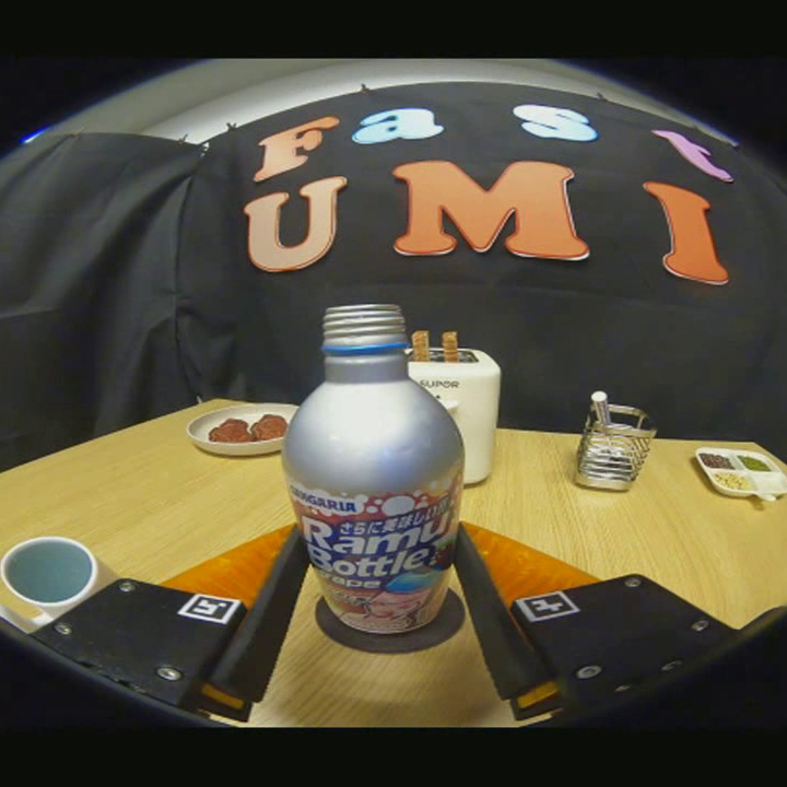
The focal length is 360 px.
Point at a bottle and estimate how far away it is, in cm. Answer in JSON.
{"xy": [374, 480], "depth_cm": 10.2}
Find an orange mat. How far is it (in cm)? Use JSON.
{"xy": [536, 567], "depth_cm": 10.2}
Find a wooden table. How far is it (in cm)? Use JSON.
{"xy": [623, 537], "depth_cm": 26.2}
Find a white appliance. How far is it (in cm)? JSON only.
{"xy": [465, 406], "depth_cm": 36.6}
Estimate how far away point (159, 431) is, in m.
0.597
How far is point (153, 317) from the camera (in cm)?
78.7
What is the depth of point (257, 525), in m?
0.334
